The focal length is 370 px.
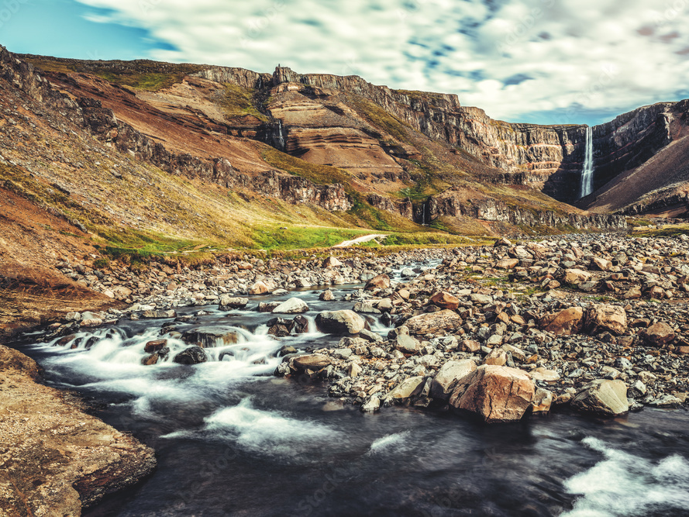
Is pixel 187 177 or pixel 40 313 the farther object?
pixel 187 177

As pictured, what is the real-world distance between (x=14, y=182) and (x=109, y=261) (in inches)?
464

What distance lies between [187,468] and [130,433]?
9.86 feet

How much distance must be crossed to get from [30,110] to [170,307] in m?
41.7

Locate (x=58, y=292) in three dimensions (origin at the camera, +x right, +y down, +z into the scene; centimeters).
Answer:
(-1960, 235, 2647)

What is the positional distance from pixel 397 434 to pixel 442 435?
1437 millimetres

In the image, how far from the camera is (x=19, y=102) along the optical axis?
164 feet

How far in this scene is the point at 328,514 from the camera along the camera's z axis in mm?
8775

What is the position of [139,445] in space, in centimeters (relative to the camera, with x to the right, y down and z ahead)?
(-608, 558, 1137)

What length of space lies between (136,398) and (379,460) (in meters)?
10.2

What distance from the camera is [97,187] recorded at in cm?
4744

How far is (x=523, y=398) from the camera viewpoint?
40.2ft

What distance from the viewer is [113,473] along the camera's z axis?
986 cm

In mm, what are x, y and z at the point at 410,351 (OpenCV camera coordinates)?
(3164, 4430, 17543)

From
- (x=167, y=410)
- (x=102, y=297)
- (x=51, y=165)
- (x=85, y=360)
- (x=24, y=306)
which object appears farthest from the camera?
(x=51, y=165)

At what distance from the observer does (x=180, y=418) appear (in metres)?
13.6

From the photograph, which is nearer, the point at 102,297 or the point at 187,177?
the point at 102,297

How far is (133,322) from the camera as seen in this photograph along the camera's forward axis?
2501 cm

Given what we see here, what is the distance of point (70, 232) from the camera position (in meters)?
34.6

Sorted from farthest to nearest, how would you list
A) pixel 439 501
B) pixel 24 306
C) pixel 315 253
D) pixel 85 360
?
pixel 315 253 → pixel 24 306 → pixel 85 360 → pixel 439 501

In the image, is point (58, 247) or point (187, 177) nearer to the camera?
point (58, 247)

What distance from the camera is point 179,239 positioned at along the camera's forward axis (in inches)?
1889

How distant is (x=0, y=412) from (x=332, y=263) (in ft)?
139
